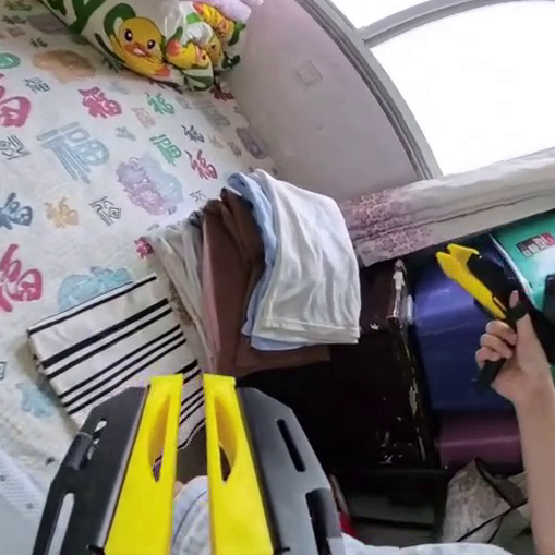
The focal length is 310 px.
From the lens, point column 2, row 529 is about 8.1in away.
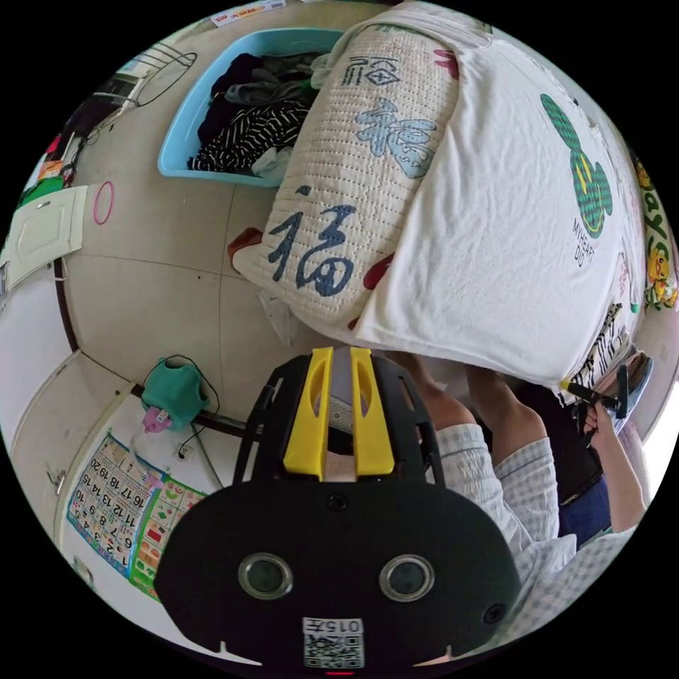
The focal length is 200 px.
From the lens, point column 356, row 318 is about 8.2in away.
